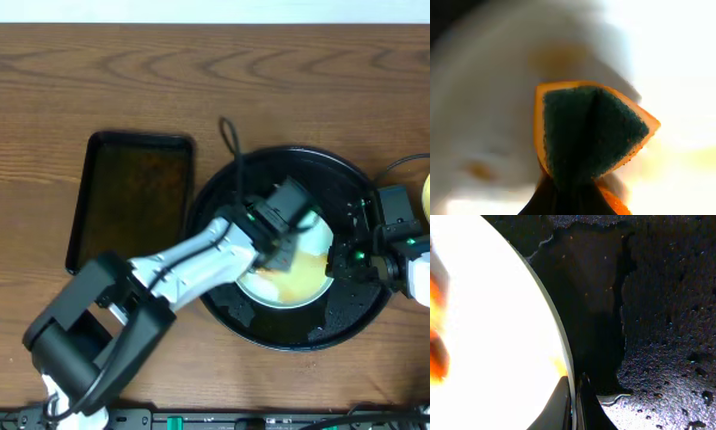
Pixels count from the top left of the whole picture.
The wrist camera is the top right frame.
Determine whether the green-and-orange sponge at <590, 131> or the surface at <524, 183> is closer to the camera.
green-and-orange sponge at <590, 131>
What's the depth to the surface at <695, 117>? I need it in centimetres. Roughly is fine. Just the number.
11
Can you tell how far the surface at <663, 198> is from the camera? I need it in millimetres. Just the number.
111
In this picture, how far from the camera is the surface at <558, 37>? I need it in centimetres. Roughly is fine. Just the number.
9
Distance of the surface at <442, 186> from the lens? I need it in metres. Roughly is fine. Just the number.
0.09
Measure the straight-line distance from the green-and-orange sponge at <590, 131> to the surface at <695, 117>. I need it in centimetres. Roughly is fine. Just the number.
7
